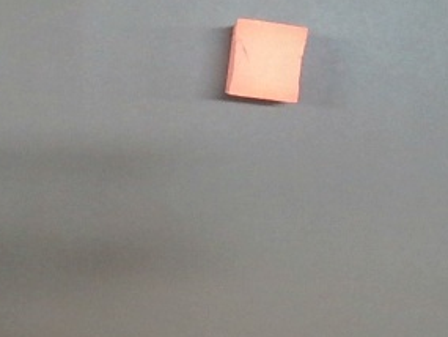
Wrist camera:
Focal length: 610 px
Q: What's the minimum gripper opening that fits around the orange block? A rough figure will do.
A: 62 millimeters
